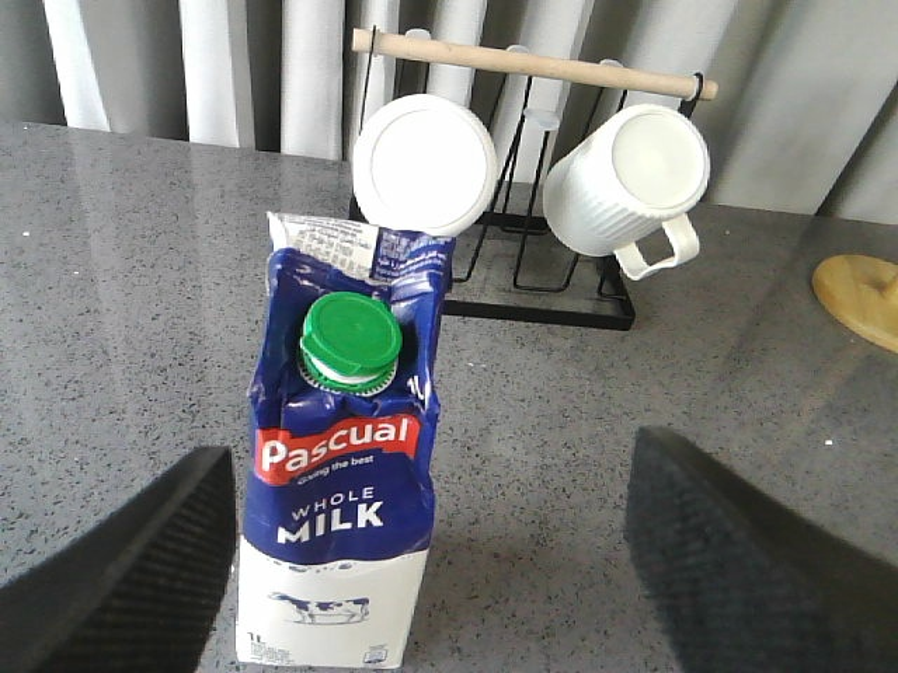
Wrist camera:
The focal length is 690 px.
**Question:** Looking at the round green cap, how wide is it? Roughly is fine. Say it as you would aloud.
**Answer:** Three centimetres.

**Question:** Is the width of the cup at [627, 182] above 5 centimetres? Answer yes or no.
**Answer:** Yes.

**Question:** Which of the round green cap and the cup at [627, 182] is at the greater distance from the camera?
**Answer:** The cup.

